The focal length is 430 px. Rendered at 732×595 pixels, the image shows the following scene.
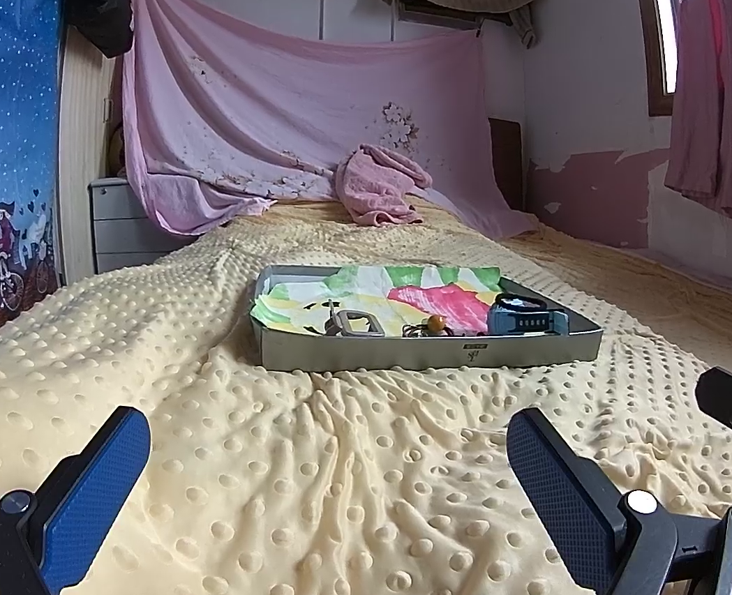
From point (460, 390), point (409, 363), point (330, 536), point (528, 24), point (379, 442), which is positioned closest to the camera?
point (330, 536)

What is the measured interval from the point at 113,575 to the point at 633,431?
12.80 inches

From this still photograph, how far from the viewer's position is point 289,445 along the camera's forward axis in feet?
0.797

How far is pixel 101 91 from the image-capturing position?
1284 mm

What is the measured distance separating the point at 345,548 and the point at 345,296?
0.384 m

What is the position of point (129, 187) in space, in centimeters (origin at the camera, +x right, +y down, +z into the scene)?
(-84.3, -39.7, 133.9)

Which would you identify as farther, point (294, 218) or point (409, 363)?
point (294, 218)

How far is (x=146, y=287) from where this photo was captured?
1.427ft

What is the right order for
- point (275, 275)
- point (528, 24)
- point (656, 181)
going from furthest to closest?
point (528, 24) > point (656, 181) > point (275, 275)

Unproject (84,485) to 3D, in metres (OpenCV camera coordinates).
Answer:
(-0.057, 0.039, 0.068)

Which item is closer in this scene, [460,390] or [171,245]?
[460,390]

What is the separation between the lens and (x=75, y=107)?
1117mm

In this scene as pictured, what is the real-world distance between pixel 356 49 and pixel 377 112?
0.331 m

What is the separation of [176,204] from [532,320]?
1.309m

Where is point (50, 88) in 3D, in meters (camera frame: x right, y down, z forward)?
(-0.886, -0.599, 0.870)

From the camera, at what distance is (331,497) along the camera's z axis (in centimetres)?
21.4

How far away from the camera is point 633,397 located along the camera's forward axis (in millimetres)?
319

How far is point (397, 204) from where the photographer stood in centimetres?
135.8

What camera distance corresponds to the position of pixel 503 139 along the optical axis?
6.344ft

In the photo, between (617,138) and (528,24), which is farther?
(528,24)

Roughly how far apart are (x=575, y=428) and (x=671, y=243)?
1230mm

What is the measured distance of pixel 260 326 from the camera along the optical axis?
33.3cm

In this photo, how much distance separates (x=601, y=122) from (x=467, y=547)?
1.724 m
